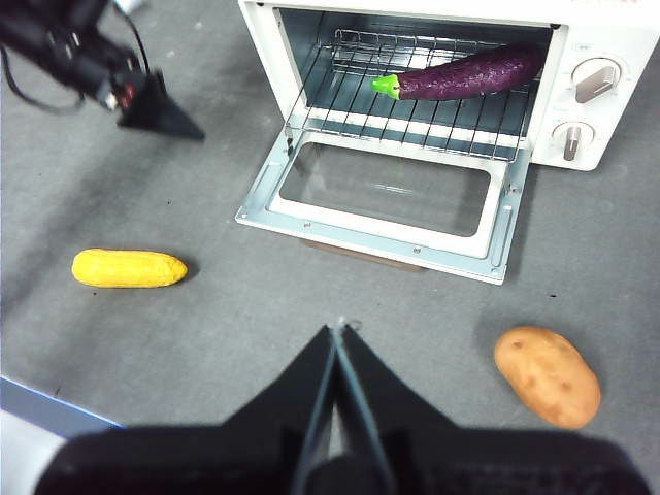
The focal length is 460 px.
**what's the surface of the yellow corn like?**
bumpy, with rows of kernels

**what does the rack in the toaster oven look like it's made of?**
thin metal wire

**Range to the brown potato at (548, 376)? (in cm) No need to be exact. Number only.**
38

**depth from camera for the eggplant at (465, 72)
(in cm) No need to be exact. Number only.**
46

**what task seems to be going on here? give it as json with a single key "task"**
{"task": "moving toy vegetables into or out of a toaster oven"}

